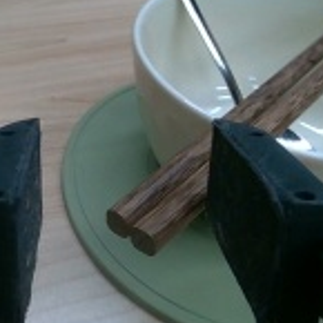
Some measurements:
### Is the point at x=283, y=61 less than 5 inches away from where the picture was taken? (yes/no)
no

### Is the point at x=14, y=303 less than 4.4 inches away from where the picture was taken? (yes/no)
yes

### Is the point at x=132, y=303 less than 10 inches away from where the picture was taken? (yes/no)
yes

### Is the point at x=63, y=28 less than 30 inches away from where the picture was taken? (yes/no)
yes

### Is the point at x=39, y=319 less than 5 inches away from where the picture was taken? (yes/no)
no

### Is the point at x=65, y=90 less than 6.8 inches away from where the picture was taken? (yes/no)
no

